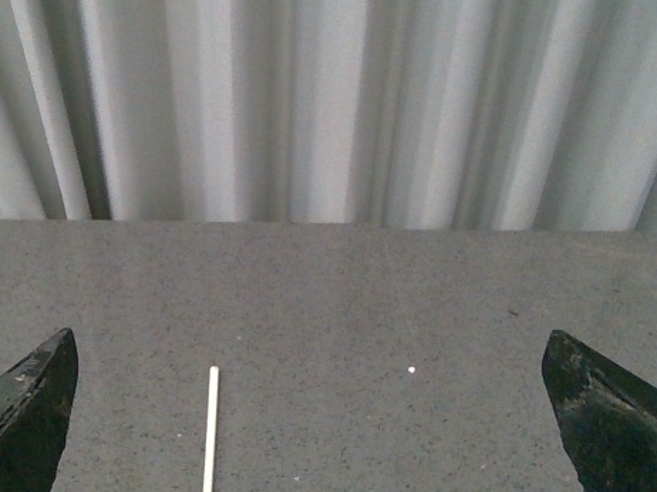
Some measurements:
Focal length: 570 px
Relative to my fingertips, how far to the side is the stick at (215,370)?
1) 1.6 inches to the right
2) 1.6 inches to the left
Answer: 2) 1.6 inches to the left
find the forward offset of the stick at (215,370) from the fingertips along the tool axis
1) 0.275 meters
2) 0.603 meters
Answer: 1) 0.275 meters
